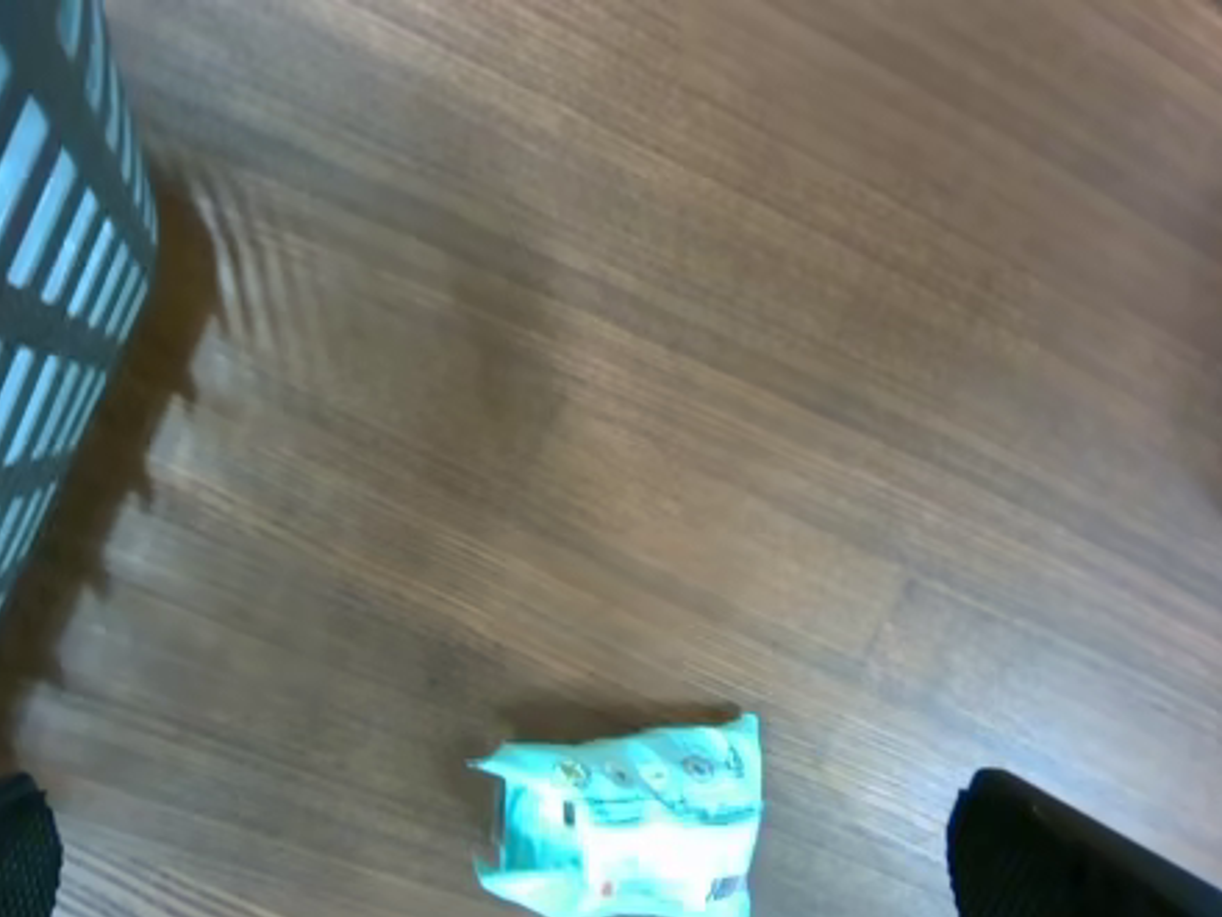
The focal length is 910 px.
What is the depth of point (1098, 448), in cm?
38.6
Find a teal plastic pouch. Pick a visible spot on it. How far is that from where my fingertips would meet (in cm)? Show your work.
Where the fingertips would meet: pixel (500, 822), depth ≈ 9.5 cm
Teal plastic pouch: pixel (623, 818), depth ≈ 31.2 cm
Forward = object depth − fingertip depth = 31.2 − 9.5 = 21.7 cm
Right of the fingertips ≈ 4.0 cm
Down from the fingertips ≈ 7.5 cm
Straight-line distance = √(forward² + right² + down²) = √(21.7² + 4.0² + 7.5²) = 23.3 cm
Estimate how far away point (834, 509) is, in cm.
36.6
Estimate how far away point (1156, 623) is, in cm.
39.5
